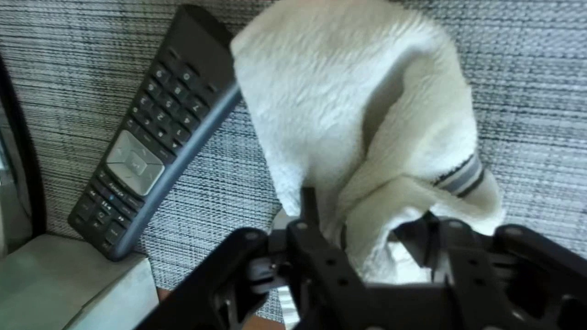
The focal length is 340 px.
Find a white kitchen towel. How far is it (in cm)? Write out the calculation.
Location: (335, 109)
Opposite edges: (268, 170), (471, 99)
Size in the image = √((471 − 268)² + (170 − 99)²) = 215 px
Actual size ≈ 9.4 cm
Depth = focal length × actual size / size in the image = 340 × 9.4 / 215 = 14.9 cm
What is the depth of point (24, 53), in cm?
24.0
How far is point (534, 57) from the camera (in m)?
0.154
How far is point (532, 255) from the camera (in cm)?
10.7
